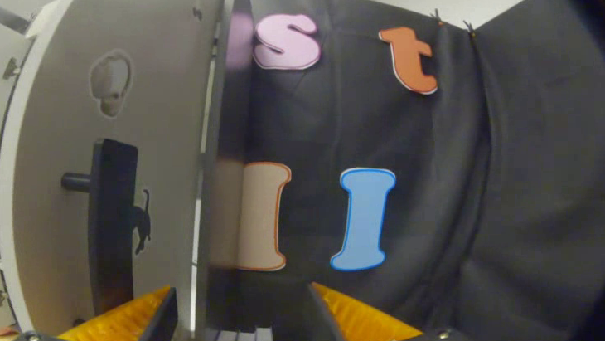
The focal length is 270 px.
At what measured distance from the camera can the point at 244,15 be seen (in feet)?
1.52

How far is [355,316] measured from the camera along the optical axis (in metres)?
0.11

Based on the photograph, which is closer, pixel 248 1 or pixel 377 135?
pixel 248 1

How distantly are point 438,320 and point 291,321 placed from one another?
539mm

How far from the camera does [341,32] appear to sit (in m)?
0.70

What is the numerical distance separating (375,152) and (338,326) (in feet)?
2.08

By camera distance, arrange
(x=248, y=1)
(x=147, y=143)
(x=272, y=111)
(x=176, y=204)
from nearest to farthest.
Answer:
(x=147, y=143)
(x=176, y=204)
(x=248, y=1)
(x=272, y=111)

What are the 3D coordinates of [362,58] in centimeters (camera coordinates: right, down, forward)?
(19.3, -36.5, 70.4)

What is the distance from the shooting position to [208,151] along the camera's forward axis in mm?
313

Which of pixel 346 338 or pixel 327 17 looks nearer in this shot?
pixel 346 338

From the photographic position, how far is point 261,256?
0.64 meters

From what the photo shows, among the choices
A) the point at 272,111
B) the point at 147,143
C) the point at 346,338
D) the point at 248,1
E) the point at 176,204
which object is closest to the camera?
the point at 346,338

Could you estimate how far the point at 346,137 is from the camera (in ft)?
2.24

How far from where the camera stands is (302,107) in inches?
26.36

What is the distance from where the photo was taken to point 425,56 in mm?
739

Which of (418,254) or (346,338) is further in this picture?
(418,254)

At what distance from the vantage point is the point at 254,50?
65.6 centimetres

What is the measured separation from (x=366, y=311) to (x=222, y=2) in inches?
18.93

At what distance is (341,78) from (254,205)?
0.45m

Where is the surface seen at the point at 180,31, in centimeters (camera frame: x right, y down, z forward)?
(-12.2, -17.6, 23.1)

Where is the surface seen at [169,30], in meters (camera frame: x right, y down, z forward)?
(-0.123, -0.165, 0.209)

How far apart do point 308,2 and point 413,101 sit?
1.556ft

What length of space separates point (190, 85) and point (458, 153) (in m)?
0.76
